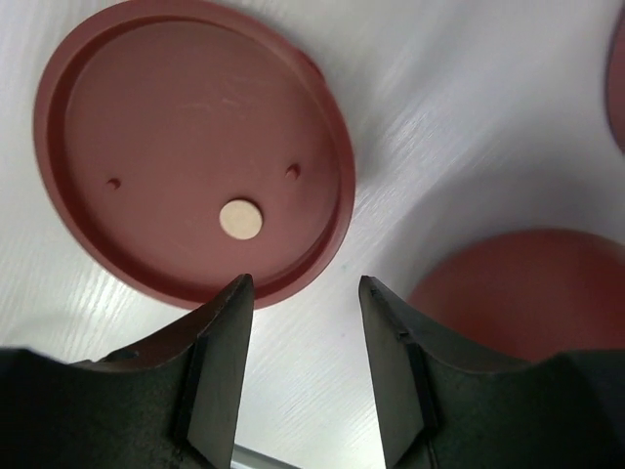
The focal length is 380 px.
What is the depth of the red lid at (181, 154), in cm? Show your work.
Actual size ≈ 14.1 cm
Endpoints: (35, 154), (353, 154)
Size in the image = 353 − 35 = 318 px
Depth = focal length × actual size ÷ size in the image = 380 × 14.1 ÷ 318 = 16.8 cm
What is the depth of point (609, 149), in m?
0.172
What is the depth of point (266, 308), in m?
0.228
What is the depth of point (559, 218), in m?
0.191
